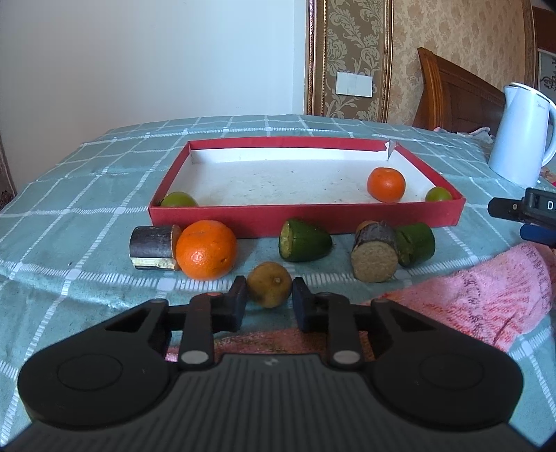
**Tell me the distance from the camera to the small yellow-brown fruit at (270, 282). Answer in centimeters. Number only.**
13.7

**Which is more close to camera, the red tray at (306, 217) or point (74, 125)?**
red tray at (306, 217)

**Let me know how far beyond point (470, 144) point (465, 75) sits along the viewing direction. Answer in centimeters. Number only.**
36.9

